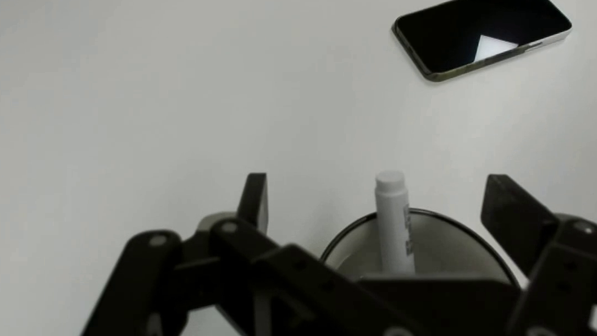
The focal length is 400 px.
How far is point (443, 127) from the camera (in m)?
0.321
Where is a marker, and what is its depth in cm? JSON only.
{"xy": [394, 225], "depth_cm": 17.8}
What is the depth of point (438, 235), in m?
0.196
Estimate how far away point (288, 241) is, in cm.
27.9
